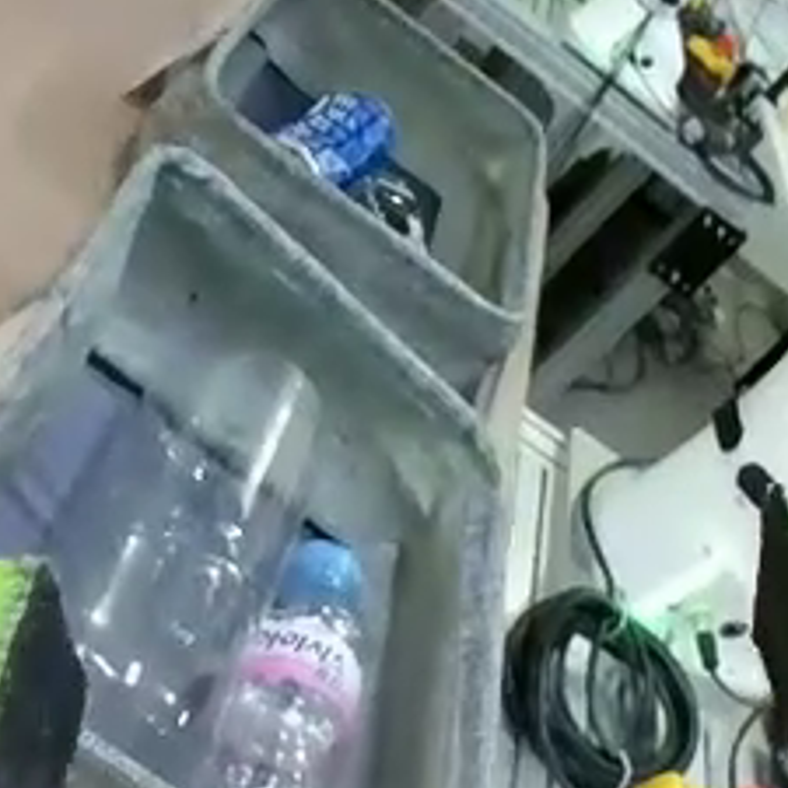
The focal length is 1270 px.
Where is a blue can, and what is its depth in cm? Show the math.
Position in the image: (341, 117)
Edge pixels: (311, 101), (376, 165)
Apparent span = √((376 - 311)² + (165 - 101)²) = 91 px
True span ≈ 5.9 cm
Distance = focal length × true span / apparent span = 1270 × 5.9 / 91 = 82.3 cm
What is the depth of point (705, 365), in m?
3.133
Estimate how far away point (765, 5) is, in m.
2.450
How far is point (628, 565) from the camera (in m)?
0.906
